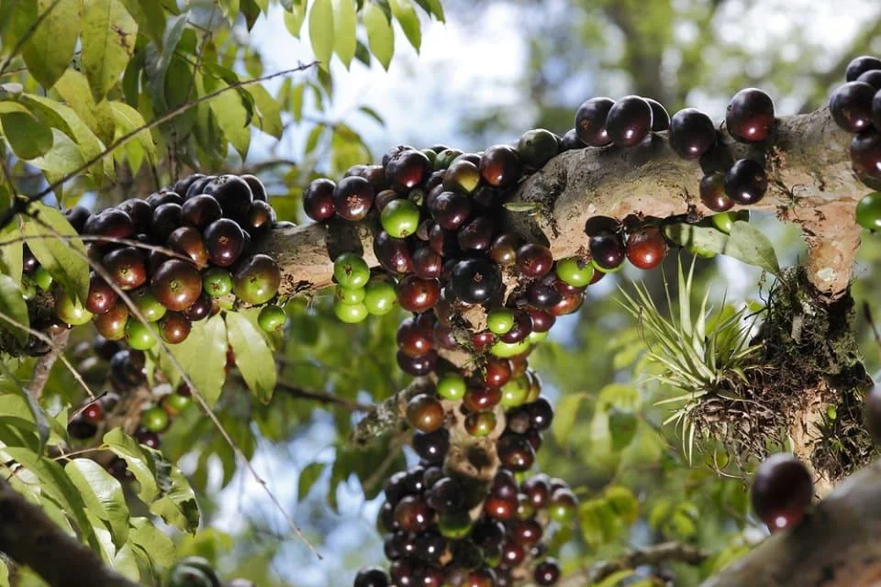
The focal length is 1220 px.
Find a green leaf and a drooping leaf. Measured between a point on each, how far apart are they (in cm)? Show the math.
Green leaf: at (727, 244), depth ≈ 52.6 cm
Drooping leaf: at (58, 249), depth ≈ 50.7 cm
Difference across the image ≈ 28.3 cm
Depth difference = 52.6 - 50.7 = 1.9 cm
Straight-line distance = √(difference across the image² + depth difference²) = √(28.3² + 1.9²) = 28.4 cm
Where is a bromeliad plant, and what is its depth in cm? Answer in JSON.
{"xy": [694, 347], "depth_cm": 55.5}
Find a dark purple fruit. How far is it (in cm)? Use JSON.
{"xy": [782, 491], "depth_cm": 38.6}
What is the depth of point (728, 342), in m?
0.556
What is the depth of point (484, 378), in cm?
61.4
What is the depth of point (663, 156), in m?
0.506
